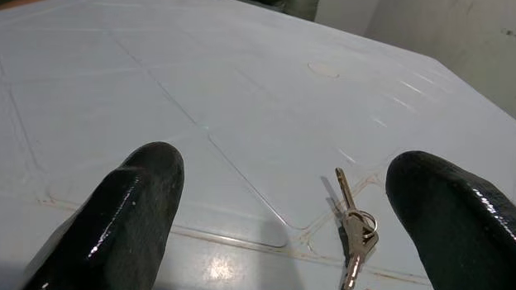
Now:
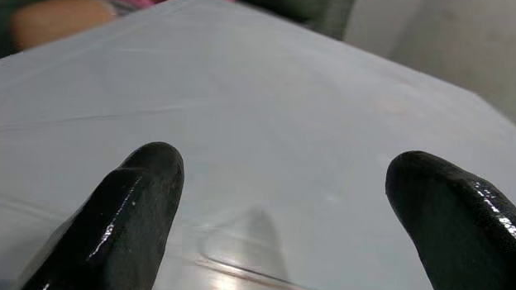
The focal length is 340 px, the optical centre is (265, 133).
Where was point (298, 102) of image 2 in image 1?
[223, 71]
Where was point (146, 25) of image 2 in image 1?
[73, 6]
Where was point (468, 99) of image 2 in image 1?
[425, 65]
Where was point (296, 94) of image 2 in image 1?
[224, 64]
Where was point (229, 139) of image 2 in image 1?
[128, 103]
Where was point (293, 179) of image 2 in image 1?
[188, 136]
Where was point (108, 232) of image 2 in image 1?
on the gripper
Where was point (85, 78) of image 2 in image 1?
out of view
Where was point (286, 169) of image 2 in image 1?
[183, 128]
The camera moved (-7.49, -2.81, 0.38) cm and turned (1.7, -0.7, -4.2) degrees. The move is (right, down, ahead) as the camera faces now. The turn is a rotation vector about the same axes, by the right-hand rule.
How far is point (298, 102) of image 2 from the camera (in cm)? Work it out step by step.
In image 1: (223, 71)
Lens distortion: small
Corrected for the turn = (223, 71) rotated by (-1.7, 0.7, 4.2) degrees = (232, 79)
Shift in x = 232 − 298 = -66 px
Pixels from centre = 232 − 265 = -33 px
Depth = (focal length × move right − pixels from centre × move ahead) ÷ shift = (340 × (-7.49) − (-33) × 0.38) ÷ (-66) = (-2546.6 − (-12.54)) ÷ (-66) = -2534.06 ÷ (-66) = 38.4 cm
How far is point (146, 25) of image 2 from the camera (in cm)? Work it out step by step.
In image 1: (73, 6)
Lens distortion: small
Corrected for the turn = (73, 6) rotated by (-1.7, 0.7, 4.2) degrees = (90, 5)
Shift in x = 90 − 146 = -56 px
Pixels from centre = 90 − 265 = -175 px
Depth = (focal length × move right − pixels from centre × move ahead) ÷ shift = (340 × (-7.49) − (-175) × 0.38) ÷ (-56) = (-2546.6 − (-66.5)) ÷ (-56) = -2480.1 ÷ (-56) = 44.3 cm
